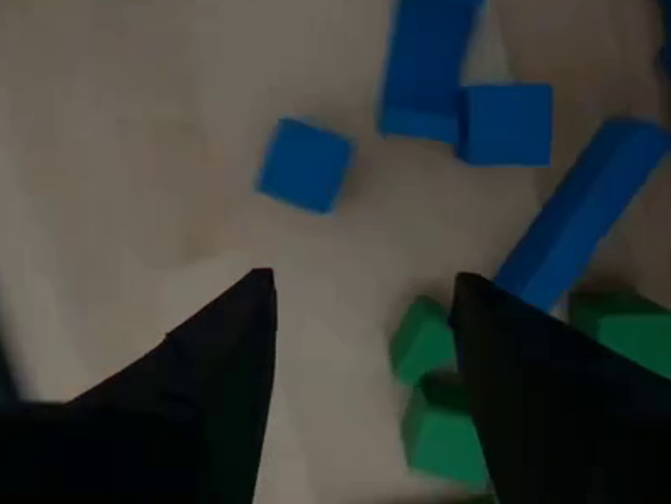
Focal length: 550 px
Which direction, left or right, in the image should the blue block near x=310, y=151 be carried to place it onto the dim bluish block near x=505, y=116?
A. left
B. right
B. right
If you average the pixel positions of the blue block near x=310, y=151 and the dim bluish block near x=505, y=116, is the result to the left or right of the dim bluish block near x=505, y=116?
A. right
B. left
B. left
